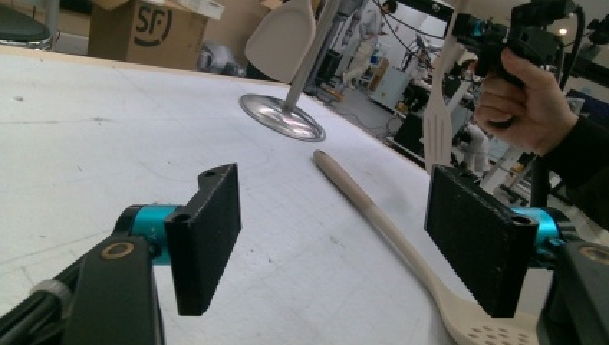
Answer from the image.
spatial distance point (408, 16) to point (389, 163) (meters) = 3.778
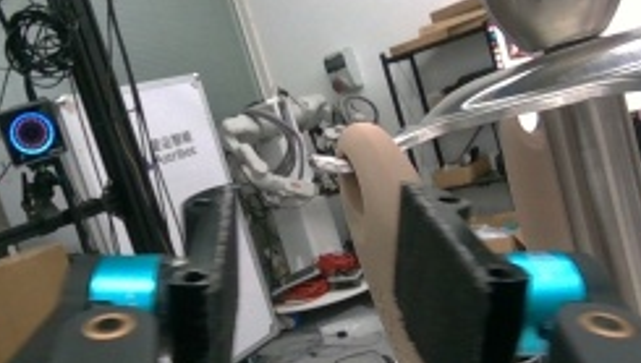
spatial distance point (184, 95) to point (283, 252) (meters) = 1.168
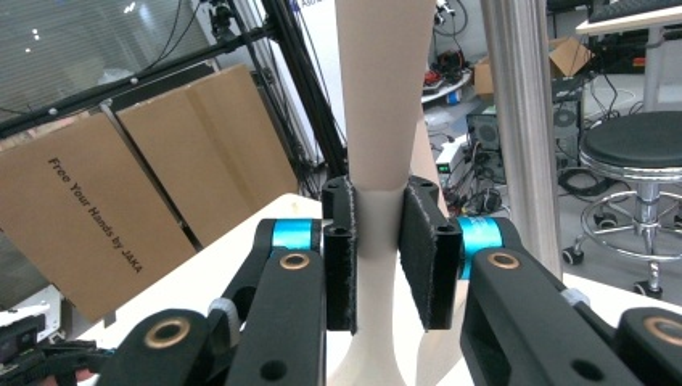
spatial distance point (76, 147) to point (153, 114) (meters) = 0.376
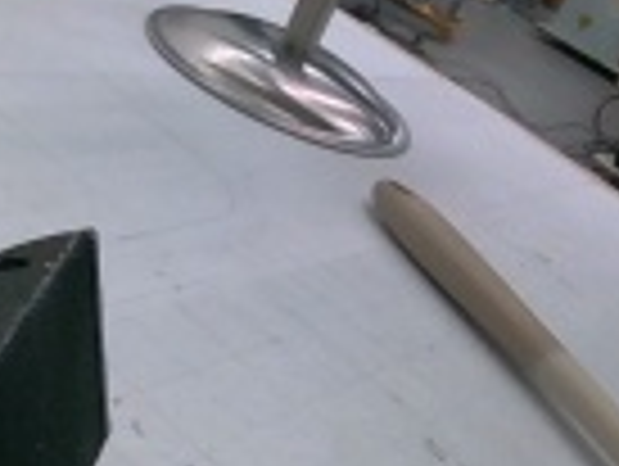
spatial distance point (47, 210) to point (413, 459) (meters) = 0.132
